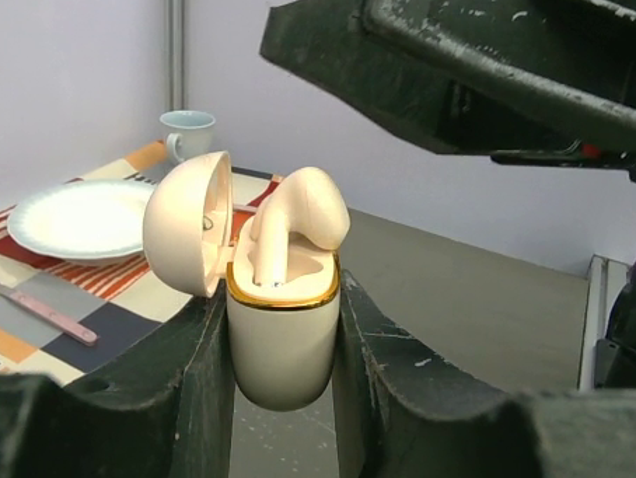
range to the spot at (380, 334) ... 4.0 in
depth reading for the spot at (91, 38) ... 30.7 in
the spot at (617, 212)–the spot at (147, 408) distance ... 31.6 in
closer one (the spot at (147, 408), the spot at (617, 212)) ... The spot at (147, 408)
